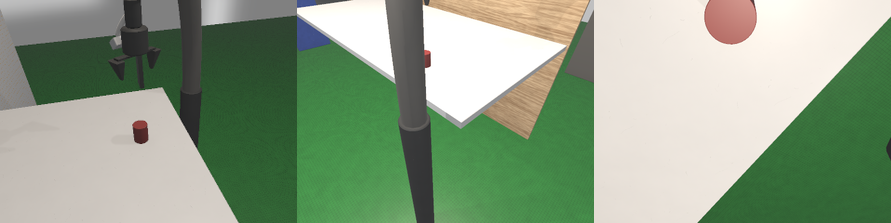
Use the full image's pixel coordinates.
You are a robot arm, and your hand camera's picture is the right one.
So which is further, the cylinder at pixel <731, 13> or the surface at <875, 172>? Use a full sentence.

Between the cylinder at pixel <731, 13> and the surface at <875, 172>, the greater distance from the camera belongs to the surface at <875, 172>.

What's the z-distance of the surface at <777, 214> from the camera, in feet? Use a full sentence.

The surface at <777, 214> is at a depth of 5.6 ft.

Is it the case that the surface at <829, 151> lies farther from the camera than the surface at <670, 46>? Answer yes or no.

Yes

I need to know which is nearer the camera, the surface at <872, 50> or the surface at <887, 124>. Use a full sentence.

Of the surface at <872, 50> and the surface at <887, 124>, nearest the camera position is the surface at <872, 50>.

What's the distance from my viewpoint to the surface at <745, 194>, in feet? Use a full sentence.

From the lens, the surface at <745, 194> is about 5.3 ft away.

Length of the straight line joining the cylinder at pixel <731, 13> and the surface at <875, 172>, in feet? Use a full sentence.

The cylinder at pixel <731, 13> and the surface at <875, 172> sit about 5.1 ft from each other.

